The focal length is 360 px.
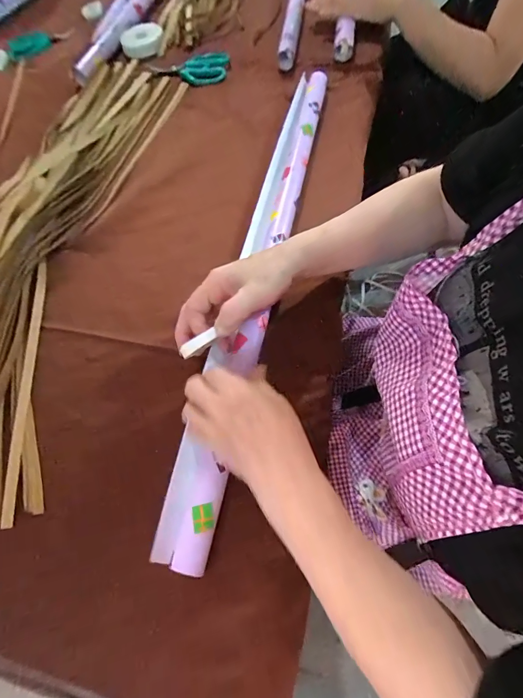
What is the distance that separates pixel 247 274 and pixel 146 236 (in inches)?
9.40

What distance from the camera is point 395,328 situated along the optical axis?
12.05 inches

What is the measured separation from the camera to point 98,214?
1.724 feet

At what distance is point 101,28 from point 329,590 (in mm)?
1080

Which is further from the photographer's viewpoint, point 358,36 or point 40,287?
point 358,36

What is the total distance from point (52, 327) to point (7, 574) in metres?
0.27

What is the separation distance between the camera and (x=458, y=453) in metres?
0.21

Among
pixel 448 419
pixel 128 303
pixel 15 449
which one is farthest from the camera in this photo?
pixel 128 303

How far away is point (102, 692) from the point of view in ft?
0.95

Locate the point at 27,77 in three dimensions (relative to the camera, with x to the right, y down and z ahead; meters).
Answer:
(-0.494, -0.573, 0.757)

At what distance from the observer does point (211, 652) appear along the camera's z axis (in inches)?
11.61

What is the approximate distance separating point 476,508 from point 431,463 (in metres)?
0.04

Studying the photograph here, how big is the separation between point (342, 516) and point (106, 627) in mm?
223

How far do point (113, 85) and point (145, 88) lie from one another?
0.180 feet

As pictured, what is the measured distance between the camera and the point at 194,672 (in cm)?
28.9

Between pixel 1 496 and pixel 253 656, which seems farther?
pixel 1 496

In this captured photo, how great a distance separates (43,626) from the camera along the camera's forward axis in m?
0.31

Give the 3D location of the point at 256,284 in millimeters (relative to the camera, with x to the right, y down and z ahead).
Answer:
(-5, -61, 342)

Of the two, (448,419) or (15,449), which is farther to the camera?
(15,449)

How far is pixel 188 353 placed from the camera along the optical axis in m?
0.34

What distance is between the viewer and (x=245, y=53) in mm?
667

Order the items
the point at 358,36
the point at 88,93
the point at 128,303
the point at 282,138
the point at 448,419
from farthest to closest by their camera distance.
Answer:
the point at 88,93 > the point at 358,36 > the point at 282,138 > the point at 128,303 > the point at 448,419

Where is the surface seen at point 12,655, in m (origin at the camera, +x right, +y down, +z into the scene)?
(-0.209, 0.257, 0.301)
